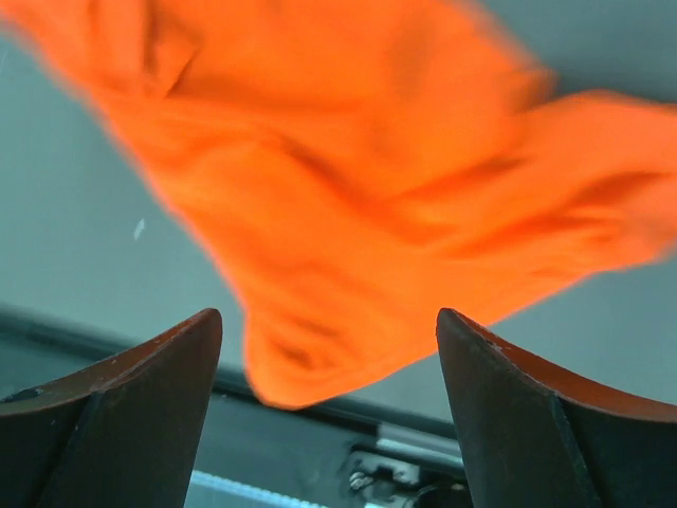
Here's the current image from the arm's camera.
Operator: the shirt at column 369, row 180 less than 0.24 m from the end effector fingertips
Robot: Yes
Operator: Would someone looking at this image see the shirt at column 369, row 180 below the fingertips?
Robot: No
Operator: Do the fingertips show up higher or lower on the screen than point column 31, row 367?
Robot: Higher
